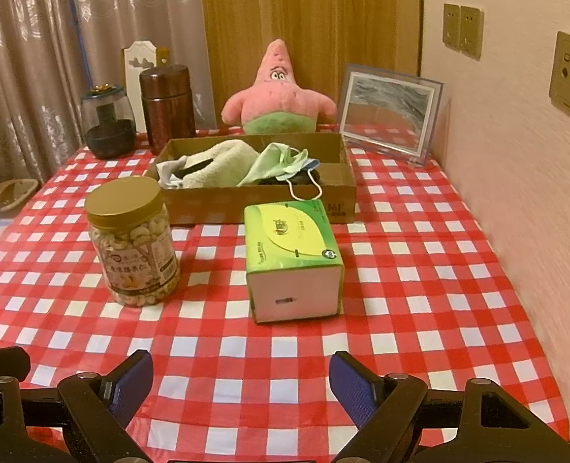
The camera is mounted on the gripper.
Q1. Which has the larger distance to the camera, the towel seen at (x=221, y=159) or the spot at (x=400, y=290)?
(A) the spot at (x=400, y=290)
(B) the towel seen at (x=221, y=159)
A1. B

Q2. Which has the larger distance to the camera, the spot at (x=195, y=357) or the spot at (x=77, y=430)?
(A) the spot at (x=77, y=430)
(B) the spot at (x=195, y=357)
A2. B

Q3. Which has the larger distance to the camera, the spot at (x=358, y=72) or the spot at (x=377, y=456)?
(A) the spot at (x=377, y=456)
(B) the spot at (x=358, y=72)
A3. B

Q4. Which has the larger distance to the camera, the spot at (x=363, y=1) or the spot at (x=0, y=193)?
(A) the spot at (x=363, y=1)
(B) the spot at (x=0, y=193)
A4. B

